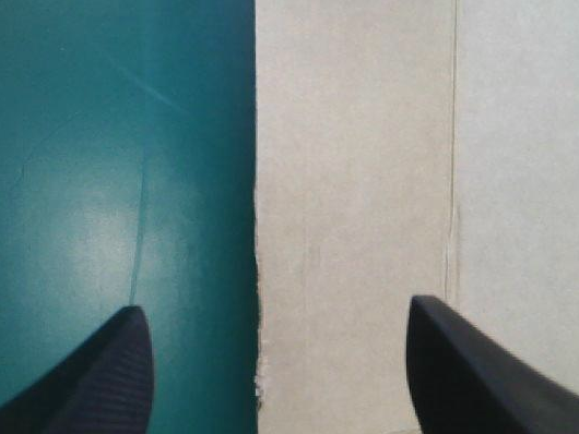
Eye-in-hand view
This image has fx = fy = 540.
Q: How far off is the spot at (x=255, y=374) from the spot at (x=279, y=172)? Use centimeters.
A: 10.8 cm
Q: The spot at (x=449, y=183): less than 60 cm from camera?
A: yes
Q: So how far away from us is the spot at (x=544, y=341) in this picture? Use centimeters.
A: 27.8 cm
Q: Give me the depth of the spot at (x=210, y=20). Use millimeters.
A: 268 mm
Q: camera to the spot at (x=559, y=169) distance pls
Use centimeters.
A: 27.0 cm
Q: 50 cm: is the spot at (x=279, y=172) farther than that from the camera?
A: no
